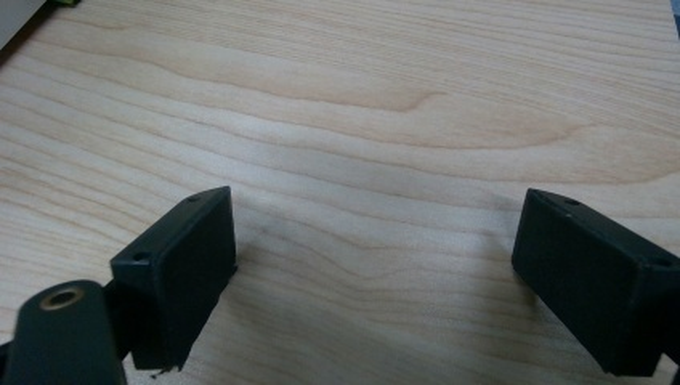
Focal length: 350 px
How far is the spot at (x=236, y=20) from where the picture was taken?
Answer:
Around 0.15m
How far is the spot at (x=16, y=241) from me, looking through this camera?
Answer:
Around 0.11m
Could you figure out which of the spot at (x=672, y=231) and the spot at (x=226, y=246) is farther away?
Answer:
The spot at (x=672, y=231)
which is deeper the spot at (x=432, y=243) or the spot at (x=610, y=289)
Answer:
The spot at (x=432, y=243)
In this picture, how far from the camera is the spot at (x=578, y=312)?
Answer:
Around 0.07m
